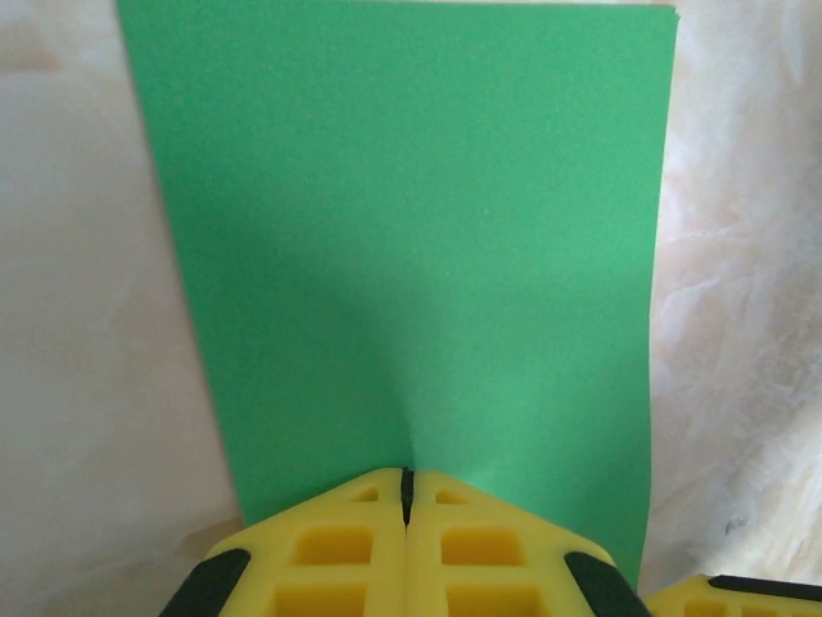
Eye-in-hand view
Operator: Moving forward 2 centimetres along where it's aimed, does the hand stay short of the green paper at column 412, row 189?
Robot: no
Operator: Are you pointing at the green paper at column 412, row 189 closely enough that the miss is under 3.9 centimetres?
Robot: no
